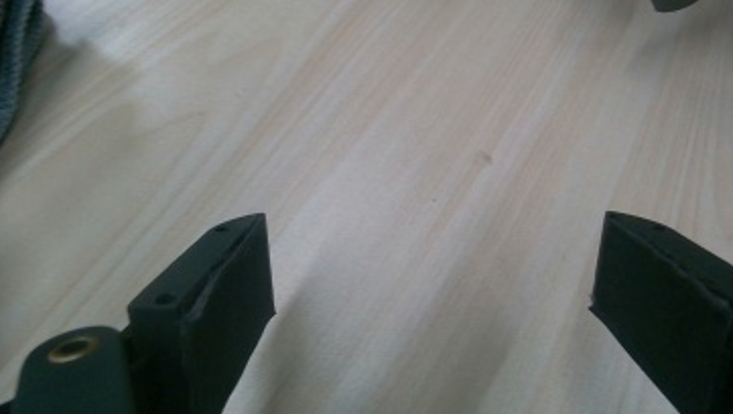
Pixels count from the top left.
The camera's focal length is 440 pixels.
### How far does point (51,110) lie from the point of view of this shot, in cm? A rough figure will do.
15 cm

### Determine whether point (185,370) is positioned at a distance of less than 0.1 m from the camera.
yes

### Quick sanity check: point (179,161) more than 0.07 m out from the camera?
yes

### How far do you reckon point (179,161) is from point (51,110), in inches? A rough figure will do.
2 in

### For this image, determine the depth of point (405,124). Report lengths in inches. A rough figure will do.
6 in

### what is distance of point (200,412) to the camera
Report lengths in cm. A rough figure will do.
7 cm

